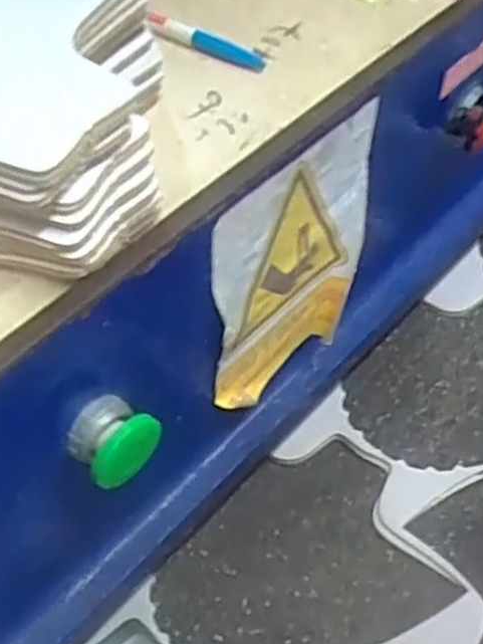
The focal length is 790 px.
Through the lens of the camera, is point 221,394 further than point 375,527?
No

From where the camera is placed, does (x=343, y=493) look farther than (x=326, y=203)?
Yes

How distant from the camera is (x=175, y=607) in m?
0.557

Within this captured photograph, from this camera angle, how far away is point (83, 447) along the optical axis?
1.173ft

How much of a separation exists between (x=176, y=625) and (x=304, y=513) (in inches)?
5.17

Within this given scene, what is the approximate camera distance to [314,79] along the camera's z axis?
416mm

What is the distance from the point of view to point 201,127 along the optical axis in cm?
39.7

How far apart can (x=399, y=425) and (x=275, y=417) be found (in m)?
0.182

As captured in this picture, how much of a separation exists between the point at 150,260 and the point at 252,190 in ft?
0.221

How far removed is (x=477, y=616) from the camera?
1.803 ft

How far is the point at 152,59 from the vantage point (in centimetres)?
38.8

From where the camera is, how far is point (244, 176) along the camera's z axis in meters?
0.361

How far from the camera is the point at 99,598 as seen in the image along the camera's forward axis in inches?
17.29

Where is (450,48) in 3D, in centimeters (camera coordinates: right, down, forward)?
(12.1, -15.6, 46.6)

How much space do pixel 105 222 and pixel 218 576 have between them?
34.6cm

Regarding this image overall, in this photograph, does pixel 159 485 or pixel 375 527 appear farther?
pixel 375 527

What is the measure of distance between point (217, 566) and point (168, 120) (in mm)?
335

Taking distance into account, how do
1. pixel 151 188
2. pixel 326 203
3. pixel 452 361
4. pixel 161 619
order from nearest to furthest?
pixel 151 188 → pixel 326 203 → pixel 161 619 → pixel 452 361

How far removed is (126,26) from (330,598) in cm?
41.0

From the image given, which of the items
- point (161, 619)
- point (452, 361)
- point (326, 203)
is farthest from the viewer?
point (452, 361)

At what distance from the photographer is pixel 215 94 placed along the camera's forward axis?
412 mm

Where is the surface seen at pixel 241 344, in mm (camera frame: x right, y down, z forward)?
(0, 13, 446)

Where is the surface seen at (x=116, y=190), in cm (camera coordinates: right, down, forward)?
(-4.8, -5.1, 31.5)
